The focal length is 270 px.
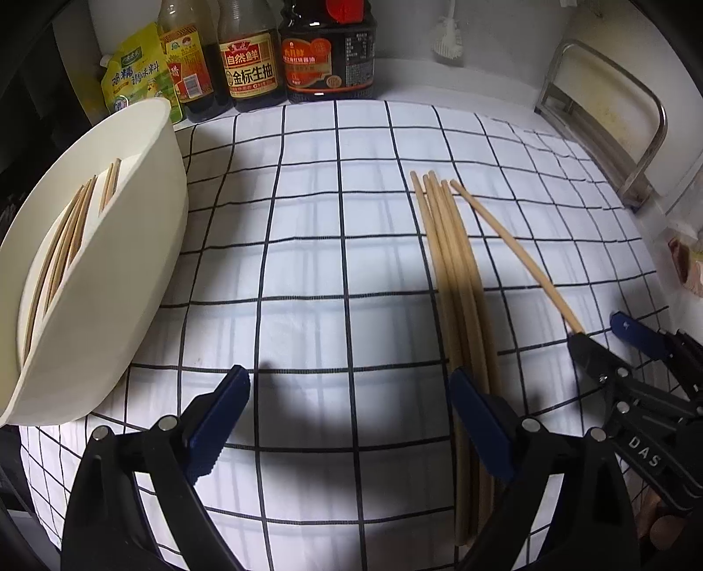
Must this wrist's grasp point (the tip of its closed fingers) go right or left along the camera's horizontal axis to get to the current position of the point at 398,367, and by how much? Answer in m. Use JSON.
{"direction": "right", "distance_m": 0.024}

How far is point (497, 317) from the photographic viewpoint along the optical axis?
0.453 feet

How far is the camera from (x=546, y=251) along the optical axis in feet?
0.519

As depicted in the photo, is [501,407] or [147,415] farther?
[147,415]

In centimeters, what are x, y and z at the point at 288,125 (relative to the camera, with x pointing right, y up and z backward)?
(-5.5, 15.0, -19.9)

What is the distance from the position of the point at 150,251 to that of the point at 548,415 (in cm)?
23.4

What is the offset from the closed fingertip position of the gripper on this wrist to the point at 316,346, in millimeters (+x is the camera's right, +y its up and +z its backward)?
(-17, 9, -1)

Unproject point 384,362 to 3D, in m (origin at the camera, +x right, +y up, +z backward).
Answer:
(0.016, -0.033, -0.128)

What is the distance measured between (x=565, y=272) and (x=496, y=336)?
88 millimetres

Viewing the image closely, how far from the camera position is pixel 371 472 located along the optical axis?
0.344 feet

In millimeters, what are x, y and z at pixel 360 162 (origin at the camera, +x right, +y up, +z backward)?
(8, 102, -190)

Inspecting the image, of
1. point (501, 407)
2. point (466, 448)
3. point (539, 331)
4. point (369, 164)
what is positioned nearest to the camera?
point (501, 407)

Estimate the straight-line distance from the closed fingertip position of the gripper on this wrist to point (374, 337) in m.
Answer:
0.018

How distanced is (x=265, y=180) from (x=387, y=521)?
0.749 ft

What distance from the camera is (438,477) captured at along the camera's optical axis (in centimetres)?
10.3

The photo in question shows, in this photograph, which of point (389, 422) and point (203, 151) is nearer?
point (389, 422)

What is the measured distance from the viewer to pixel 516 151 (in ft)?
0.648

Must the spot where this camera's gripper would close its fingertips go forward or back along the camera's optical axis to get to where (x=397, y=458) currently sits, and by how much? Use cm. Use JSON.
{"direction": "back", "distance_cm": 2.3}

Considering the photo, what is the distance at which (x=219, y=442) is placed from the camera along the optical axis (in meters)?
0.076

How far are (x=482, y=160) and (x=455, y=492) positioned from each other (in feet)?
0.792

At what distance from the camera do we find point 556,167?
0.642ft

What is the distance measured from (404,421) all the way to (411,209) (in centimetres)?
13.0

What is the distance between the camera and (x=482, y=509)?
9.1cm

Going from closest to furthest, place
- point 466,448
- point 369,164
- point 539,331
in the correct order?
point 466,448 → point 539,331 → point 369,164

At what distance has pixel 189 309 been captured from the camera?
13.9 cm

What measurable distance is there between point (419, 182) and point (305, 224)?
0.295 feet

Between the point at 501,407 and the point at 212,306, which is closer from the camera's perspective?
the point at 501,407
